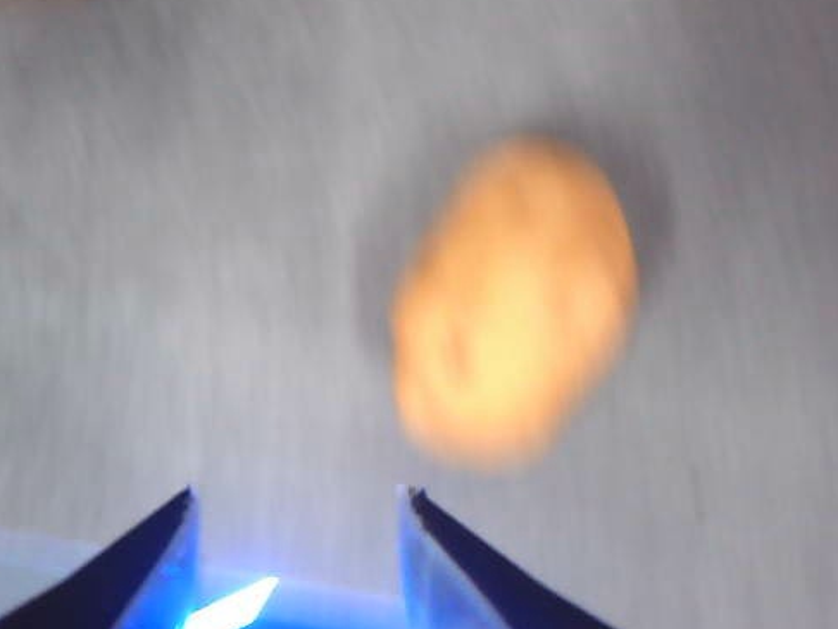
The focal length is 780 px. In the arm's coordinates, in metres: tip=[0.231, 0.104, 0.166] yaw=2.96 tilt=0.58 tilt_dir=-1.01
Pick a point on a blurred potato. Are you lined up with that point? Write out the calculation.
Blurred potato: at (516, 298)
Where the gripper would land: (307, 507)
Error right in the picture ≈ 0.020 m
Error up in the picture ≈ 0.048 m
Picture right, in the arm's axes = (cos(yaw), sin(yaw)) = (cos(2.96), sin(2.96)) = (-0.984, 0.181)
Picture up, in the arm's axes = (-sin(yaw), cos(yaw)) = (-0.181, -0.984)
Move = error right * picture right + error up * picture up = 0.020 * (-0.984, 0.181) + 0.048 * (-0.181, -0.984) = (-0.028, -0.044) m
New position = tip + move = (0.231, 0.104) + (-0.028, -0.044) = (0.203, 0.060) m
Distance to move = sqrt((-0.028)^2 + (-0.044)^2) = 0.052 m
Lined up (within 0.02 m)? 0.052 >= 0.02, so no
